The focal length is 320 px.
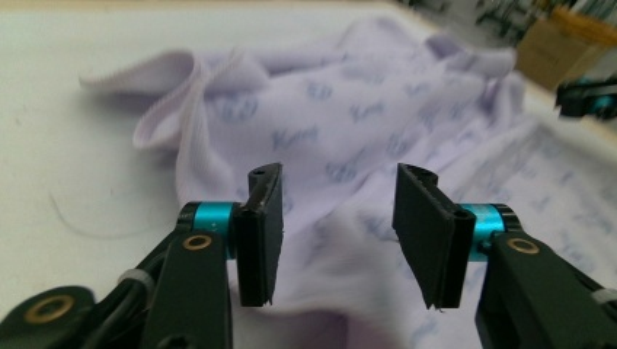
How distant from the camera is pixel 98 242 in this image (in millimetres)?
136

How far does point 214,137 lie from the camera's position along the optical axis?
14.6 cm

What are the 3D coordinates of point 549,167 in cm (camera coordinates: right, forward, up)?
(21.2, 27.6, 0.6)

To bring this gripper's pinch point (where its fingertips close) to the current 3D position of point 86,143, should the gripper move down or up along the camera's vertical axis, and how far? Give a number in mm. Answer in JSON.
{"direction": "up", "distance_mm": 24}

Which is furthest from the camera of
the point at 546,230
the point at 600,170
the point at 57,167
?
the point at 600,170

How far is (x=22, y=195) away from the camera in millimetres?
141

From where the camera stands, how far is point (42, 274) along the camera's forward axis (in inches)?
4.81

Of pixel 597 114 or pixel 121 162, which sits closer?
pixel 121 162

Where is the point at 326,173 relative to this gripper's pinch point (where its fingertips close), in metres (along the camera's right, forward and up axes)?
(0.001, 0.068, 0.008)

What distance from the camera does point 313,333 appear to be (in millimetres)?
132

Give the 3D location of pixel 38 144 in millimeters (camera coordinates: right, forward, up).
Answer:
(-140, 162, 15)

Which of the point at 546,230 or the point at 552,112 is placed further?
the point at 552,112

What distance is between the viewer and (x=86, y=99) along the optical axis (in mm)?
192

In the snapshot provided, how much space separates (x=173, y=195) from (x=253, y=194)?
0.317ft

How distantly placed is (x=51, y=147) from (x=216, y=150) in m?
0.091

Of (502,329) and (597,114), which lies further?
(597,114)

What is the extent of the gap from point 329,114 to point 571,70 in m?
2.806

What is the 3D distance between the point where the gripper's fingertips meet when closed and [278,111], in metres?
0.069

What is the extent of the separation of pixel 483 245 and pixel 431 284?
1.6cm

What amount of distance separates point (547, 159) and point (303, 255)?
0.882ft

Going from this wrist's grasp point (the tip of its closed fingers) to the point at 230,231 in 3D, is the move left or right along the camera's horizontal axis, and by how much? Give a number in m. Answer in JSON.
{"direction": "left", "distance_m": 0.028}

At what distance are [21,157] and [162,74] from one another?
0.260 ft

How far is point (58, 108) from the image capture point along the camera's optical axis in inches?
7.17

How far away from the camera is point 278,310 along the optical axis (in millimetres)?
130

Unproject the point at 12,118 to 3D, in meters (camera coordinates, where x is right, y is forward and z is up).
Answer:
(-0.159, 0.169, 0.030)

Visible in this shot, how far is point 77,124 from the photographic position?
17.7 centimetres

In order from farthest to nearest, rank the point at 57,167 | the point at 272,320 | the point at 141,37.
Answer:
the point at 141,37 → the point at 57,167 → the point at 272,320
